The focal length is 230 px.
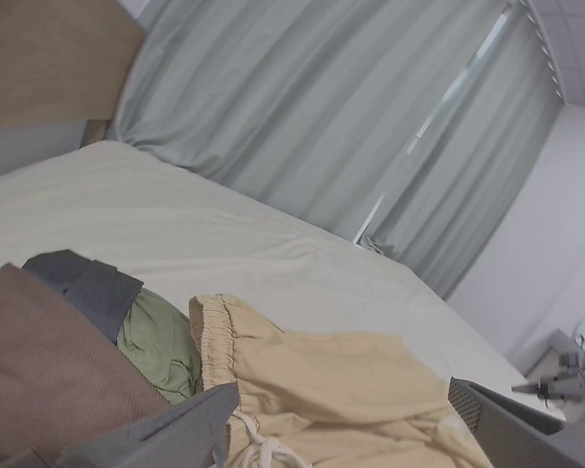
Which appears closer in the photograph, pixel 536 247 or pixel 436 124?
pixel 436 124

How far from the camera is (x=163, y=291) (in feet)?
1.00

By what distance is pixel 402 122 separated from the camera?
111.8 cm

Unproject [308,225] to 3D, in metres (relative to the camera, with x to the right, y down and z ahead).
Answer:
(0.082, -0.043, 1.180)

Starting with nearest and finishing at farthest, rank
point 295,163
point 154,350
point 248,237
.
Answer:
point 154,350 → point 248,237 → point 295,163

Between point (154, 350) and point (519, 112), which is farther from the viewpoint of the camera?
point (519, 112)

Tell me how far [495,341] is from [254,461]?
7.834ft

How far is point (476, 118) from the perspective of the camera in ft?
3.70

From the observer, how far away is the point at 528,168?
1401 mm

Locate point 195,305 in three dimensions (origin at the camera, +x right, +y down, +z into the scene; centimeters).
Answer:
(-10.1, 6.9, 21.9)

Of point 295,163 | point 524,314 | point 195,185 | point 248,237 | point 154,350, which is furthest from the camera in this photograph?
point 524,314

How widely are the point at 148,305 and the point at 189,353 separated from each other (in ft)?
0.24

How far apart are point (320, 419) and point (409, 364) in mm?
310

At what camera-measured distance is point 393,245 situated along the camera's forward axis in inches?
57.09

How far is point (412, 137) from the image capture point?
1.17 meters

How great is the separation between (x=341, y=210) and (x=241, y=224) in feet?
2.44

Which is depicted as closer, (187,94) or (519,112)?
(187,94)

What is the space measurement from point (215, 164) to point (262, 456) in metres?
1.07

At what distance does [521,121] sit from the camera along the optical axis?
3.906 feet

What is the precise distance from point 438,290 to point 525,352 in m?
1.09

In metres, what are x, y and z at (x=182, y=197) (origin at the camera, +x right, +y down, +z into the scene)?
(-0.335, -0.117, 0.678)

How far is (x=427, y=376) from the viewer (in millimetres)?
345

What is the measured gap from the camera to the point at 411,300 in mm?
822
